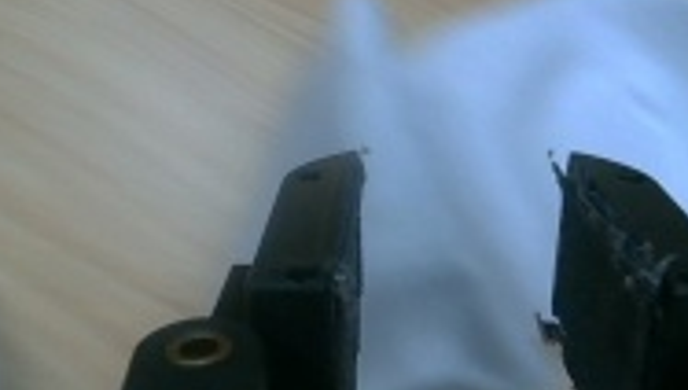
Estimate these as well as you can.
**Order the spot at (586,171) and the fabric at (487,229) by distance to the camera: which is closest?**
The spot at (586,171)

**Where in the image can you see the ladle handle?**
Not in this picture

